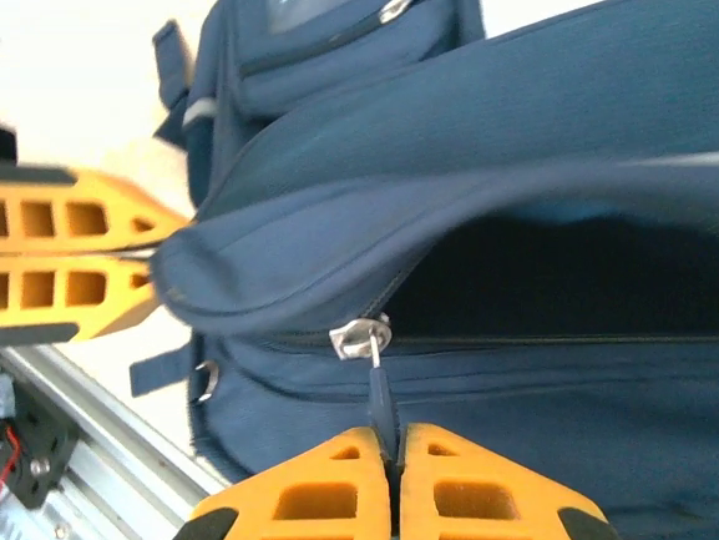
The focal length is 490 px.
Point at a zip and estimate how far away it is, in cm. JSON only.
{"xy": [400, 3], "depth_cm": 23.3}
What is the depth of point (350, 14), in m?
0.243
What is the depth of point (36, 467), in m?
0.374
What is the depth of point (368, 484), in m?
0.070
